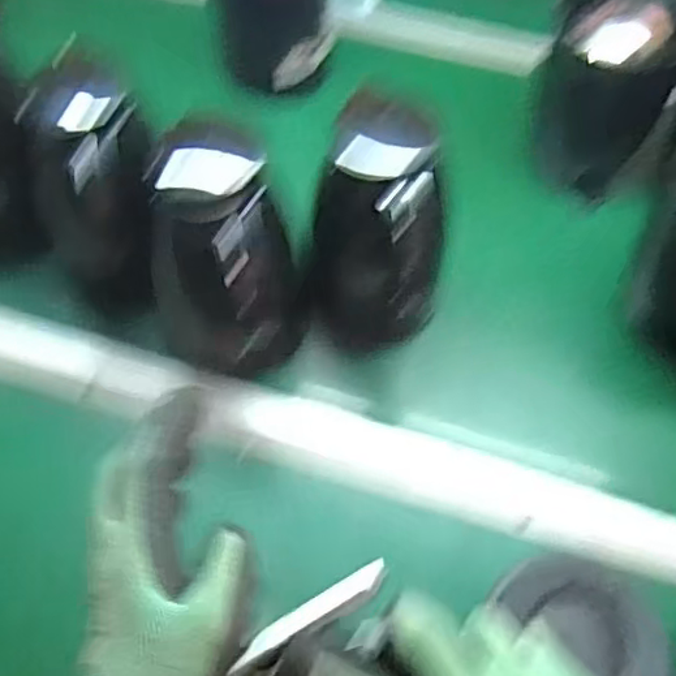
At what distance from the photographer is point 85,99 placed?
613 millimetres

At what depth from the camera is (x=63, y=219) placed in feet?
2.062

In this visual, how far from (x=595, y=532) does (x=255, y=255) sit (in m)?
0.344

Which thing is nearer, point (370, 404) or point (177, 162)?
point (177, 162)

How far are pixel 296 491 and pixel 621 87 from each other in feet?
1.548

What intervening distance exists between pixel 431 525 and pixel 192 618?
0.340m

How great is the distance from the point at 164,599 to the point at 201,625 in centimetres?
2.0

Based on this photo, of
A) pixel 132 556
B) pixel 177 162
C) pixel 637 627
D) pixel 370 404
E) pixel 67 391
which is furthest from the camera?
pixel 370 404

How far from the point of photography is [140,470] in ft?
1.125

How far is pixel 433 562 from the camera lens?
0.594m

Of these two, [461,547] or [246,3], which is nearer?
[461,547]

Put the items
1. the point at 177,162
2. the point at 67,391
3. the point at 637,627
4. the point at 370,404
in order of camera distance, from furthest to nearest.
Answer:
the point at 370,404, the point at 67,391, the point at 177,162, the point at 637,627

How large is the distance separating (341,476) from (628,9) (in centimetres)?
49.5

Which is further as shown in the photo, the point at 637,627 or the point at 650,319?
the point at 650,319

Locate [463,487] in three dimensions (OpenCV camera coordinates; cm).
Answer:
(10.3, 12.4, 63.2)

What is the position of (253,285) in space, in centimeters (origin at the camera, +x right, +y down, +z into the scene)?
(-5.9, -3.7, 52.9)

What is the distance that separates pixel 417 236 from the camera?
547 mm

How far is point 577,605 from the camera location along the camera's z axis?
51.8cm

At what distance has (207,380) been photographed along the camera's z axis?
27.06 inches

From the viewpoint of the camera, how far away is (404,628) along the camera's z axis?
32.8cm

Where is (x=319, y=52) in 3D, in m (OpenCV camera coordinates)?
(-0.020, -0.313, 0.823)

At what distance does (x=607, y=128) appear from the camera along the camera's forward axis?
730mm

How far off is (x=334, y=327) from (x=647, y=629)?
35.8 cm
